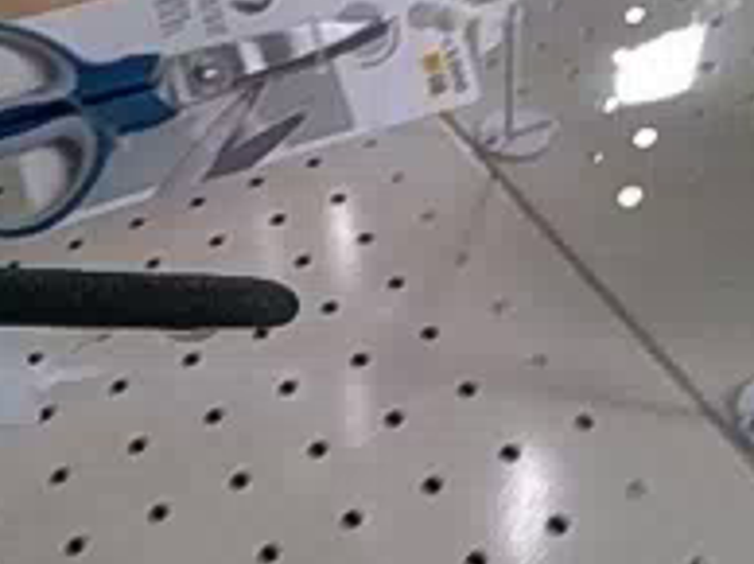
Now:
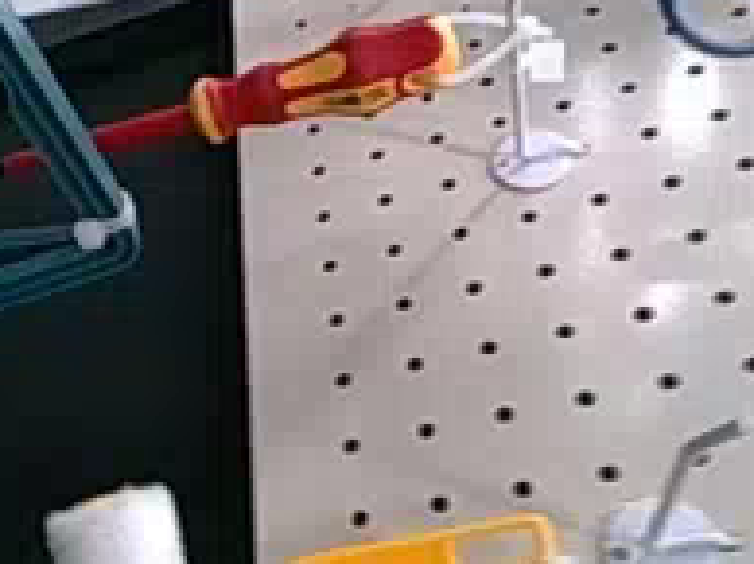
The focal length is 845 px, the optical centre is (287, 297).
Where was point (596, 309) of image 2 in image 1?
out of view
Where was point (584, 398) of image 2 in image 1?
out of view
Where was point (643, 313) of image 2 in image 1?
out of view
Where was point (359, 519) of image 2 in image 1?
out of view
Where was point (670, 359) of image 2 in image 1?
out of view
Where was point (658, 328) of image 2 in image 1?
out of view
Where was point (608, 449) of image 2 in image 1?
out of view
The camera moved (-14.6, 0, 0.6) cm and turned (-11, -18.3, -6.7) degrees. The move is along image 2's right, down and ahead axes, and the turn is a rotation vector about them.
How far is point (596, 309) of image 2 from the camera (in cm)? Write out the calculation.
Match in image 1: out of view, so can't triangulate
Estimated depth ~ 31.9 cm
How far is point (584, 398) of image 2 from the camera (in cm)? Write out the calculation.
Match in image 1: out of view, so can't triangulate
Estimated depth ~ 30.5 cm
